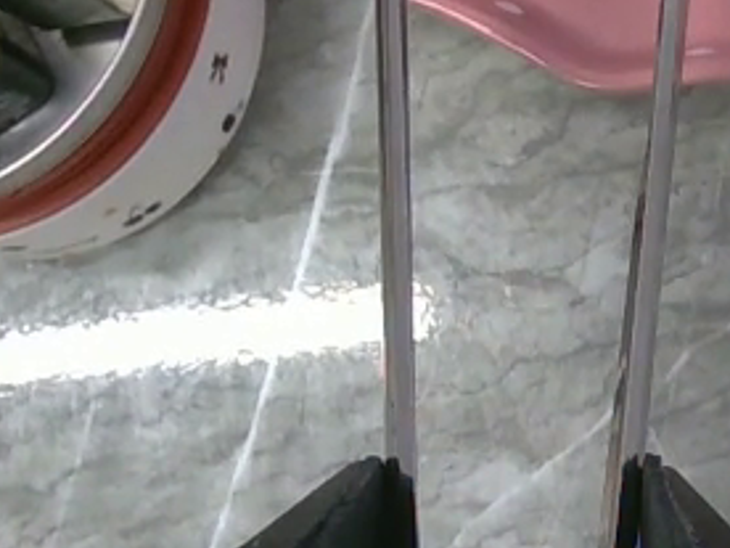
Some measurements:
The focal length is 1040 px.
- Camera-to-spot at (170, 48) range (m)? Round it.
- 0.22 metres.
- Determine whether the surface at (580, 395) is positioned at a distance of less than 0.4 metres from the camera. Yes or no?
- yes
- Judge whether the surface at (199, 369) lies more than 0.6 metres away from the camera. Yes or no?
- no
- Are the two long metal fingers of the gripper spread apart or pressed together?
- The two metal fingers are spread apart.
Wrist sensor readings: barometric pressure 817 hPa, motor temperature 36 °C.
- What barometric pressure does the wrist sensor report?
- The reported barometric pressure is 817 hPa.
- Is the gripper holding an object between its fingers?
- No, there is nothing held between the fingers.
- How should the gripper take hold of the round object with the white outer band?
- Grasp its rim gently and keep it level.
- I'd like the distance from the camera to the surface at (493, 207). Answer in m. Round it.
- That's 0.25 metres.
